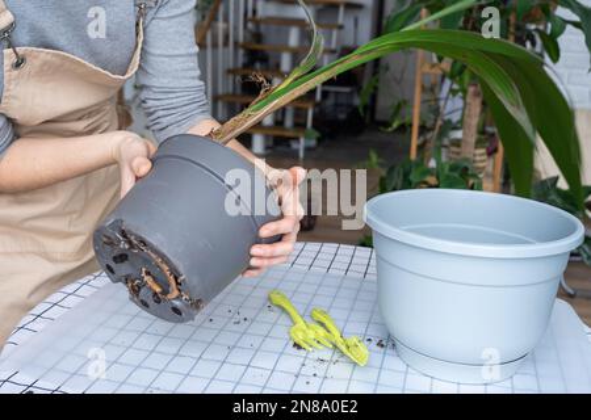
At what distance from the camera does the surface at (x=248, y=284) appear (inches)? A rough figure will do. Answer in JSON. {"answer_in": 62}
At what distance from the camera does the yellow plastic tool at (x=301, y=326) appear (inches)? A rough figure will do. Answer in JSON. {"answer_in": 55}
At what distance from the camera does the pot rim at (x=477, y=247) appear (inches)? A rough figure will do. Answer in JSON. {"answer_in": 46}
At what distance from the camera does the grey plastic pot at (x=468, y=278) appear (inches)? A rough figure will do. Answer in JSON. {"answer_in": 47}
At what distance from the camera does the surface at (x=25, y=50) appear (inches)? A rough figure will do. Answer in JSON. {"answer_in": 58}
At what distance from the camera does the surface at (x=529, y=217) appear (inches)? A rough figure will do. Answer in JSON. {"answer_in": 54}
